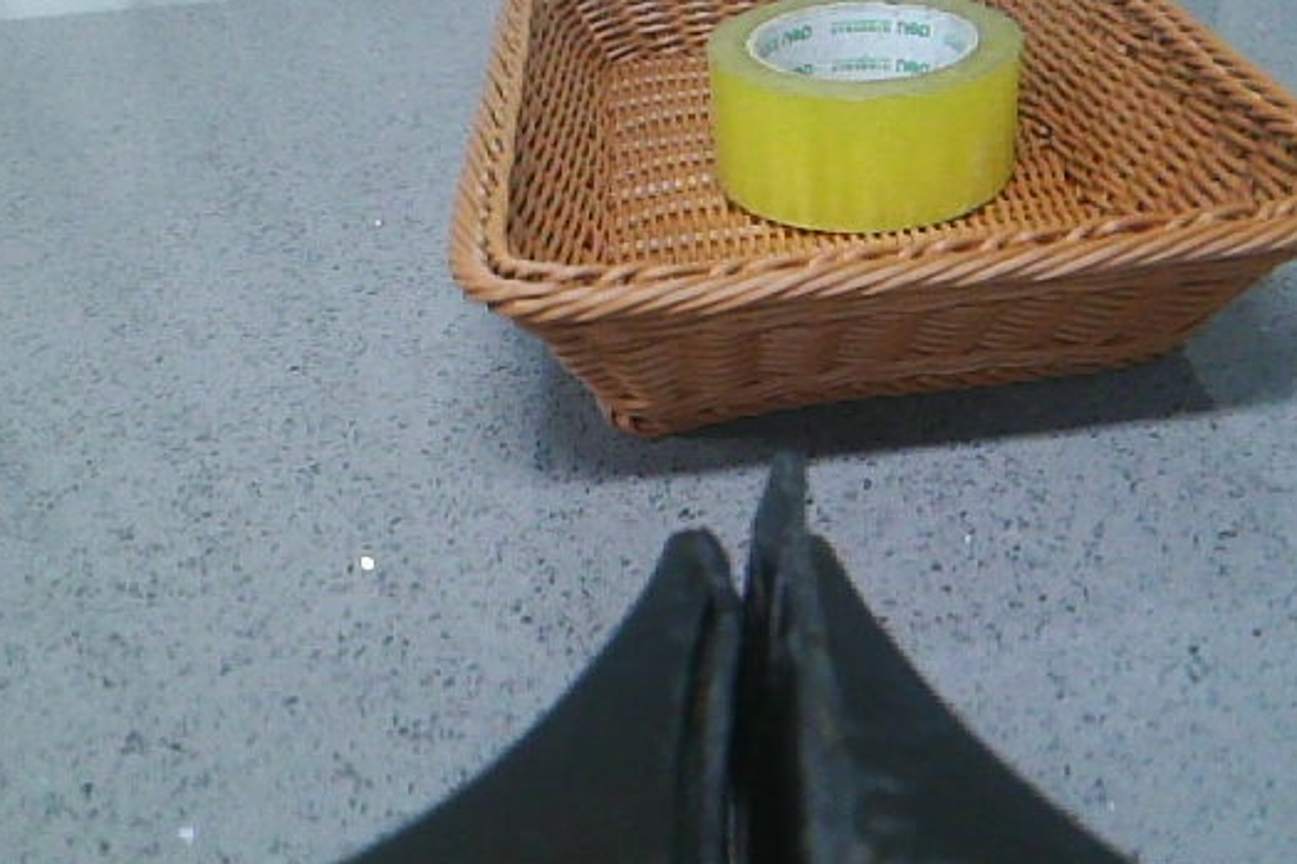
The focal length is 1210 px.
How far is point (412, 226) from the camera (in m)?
0.47
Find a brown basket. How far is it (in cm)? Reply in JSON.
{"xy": [711, 335], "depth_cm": 30.8}
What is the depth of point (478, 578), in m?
0.31
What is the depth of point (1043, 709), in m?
0.26
